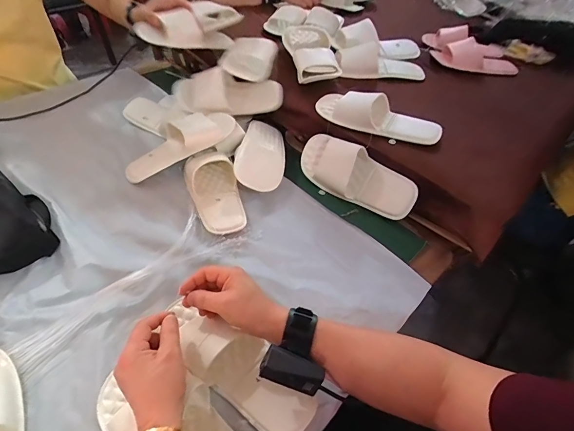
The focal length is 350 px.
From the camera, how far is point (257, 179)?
647 millimetres

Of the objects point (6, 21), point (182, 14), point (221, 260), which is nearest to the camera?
point (221, 260)

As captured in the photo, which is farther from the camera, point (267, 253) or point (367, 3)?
point (367, 3)

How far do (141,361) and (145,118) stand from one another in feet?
1.97

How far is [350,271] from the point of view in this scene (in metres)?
0.59

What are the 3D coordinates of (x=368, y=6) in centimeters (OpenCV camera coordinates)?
(26.3, -67.6, 111.8)

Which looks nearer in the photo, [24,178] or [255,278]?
[255,278]

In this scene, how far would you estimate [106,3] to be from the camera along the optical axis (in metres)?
0.87

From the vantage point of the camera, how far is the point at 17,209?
1.793 feet

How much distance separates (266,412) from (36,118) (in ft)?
2.63

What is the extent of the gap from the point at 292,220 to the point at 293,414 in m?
0.32

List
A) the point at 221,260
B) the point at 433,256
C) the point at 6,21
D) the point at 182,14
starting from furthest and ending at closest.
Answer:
the point at 6,21 > the point at 182,14 > the point at 433,256 > the point at 221,260

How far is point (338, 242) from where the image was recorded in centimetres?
61.8

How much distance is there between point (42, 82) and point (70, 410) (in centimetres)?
88.8

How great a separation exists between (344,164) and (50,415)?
0.58 meters

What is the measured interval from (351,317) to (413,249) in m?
0.19

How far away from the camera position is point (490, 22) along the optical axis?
107.9 cm

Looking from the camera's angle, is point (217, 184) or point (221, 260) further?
point (217, 184)

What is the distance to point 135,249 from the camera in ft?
1.87

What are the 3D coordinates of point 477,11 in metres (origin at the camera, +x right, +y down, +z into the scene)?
(0.616, -0.660, 1.117)

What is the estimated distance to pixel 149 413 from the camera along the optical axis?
0.34 m

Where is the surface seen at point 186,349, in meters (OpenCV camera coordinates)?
(-0.125, 0.168, 0.432)

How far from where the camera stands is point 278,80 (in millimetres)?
778
